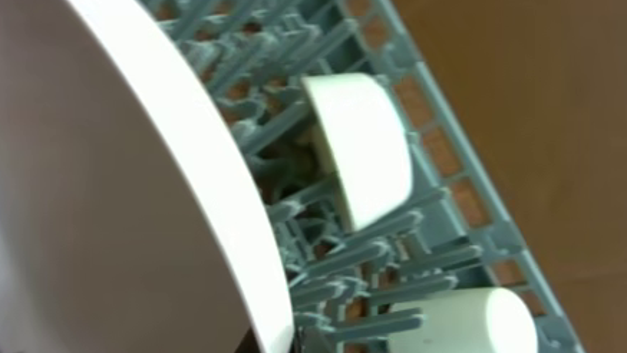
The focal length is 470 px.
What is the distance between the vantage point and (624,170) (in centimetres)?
48.4

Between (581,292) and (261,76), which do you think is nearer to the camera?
(261,76)

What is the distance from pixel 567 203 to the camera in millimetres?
526

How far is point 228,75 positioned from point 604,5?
0.34 m

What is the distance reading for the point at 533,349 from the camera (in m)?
0.31

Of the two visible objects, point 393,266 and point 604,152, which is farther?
point 604,152

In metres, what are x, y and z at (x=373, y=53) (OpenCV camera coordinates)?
(0.051, -0.106, 0.409)

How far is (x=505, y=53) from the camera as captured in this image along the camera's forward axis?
0.49m

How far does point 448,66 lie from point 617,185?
210 millimetres

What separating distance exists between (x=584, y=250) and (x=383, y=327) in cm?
34.4

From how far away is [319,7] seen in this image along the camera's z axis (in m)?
0.42

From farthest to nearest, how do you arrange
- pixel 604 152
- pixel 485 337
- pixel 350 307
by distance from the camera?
pixel 604 152 → pixel 350 307 → pixel 485 337

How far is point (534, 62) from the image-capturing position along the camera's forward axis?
18.93 inches

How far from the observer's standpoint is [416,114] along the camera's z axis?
426mm

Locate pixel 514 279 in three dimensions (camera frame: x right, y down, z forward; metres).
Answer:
(0.173, 0.089, 0.414)

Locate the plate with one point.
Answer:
(42,139)

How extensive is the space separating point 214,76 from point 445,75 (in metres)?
0.29

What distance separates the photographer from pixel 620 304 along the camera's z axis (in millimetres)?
545
